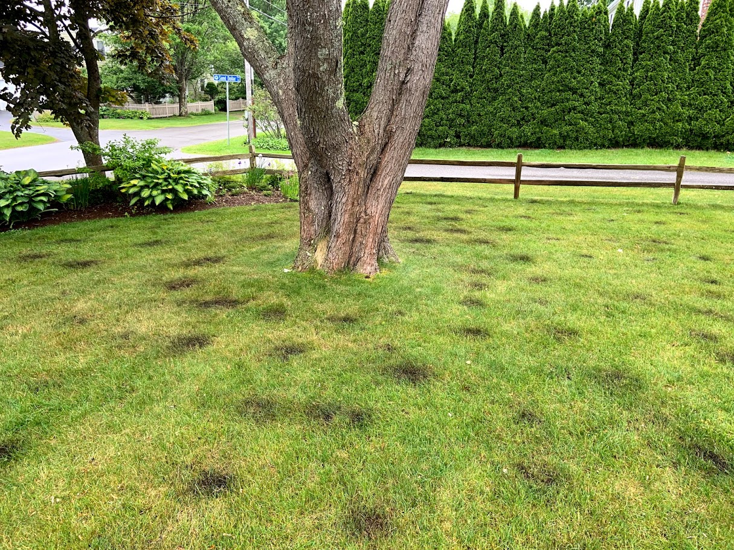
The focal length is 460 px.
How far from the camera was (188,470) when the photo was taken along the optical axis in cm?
224

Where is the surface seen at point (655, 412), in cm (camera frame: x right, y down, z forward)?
(171, 81, 270)

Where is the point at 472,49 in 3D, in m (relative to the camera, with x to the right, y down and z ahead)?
(3.56, -7.65, 15.43)

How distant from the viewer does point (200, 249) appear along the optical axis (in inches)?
232

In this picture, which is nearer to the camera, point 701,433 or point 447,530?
point 447,530

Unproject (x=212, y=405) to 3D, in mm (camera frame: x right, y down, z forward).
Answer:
(-927, 786, 2742)

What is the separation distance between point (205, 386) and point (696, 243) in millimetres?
6648

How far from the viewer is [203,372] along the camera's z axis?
310cm

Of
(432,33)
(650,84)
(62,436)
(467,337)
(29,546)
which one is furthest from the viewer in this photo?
(650,84)

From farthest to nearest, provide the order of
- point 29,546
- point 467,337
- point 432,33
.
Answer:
point 432,33 → point 467,337 → point 29,546

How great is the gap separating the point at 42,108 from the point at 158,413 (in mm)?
6443

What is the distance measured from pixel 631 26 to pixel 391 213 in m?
11.7

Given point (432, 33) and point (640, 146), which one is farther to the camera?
point (640, 146)

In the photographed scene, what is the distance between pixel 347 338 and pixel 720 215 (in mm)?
7802

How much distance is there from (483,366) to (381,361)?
2.36ft

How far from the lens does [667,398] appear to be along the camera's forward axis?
2830 millimetres

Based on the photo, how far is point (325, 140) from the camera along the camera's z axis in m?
4.27

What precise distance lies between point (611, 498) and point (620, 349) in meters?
1.62

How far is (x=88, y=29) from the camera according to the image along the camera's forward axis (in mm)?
8211

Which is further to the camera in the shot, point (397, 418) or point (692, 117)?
point (692, 117)

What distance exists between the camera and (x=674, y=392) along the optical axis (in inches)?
114

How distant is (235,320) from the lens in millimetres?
3902

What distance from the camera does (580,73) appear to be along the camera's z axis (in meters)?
14.6
